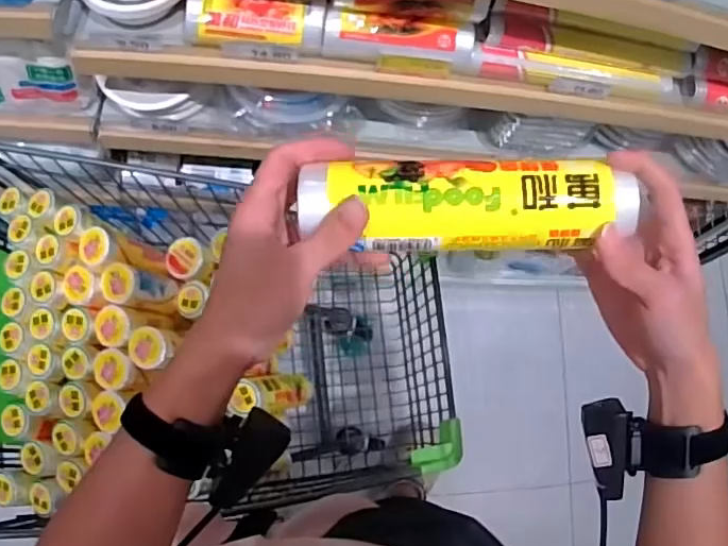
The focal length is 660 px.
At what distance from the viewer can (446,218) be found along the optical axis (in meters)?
0.385

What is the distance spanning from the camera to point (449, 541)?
0.577 metres

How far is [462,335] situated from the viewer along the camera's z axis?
164.7cm

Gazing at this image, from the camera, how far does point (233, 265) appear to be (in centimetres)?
38.6

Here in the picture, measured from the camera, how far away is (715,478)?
1.268ft

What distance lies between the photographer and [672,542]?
38.7 cm

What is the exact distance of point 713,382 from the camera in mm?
385

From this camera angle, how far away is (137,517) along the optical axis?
0.368 m
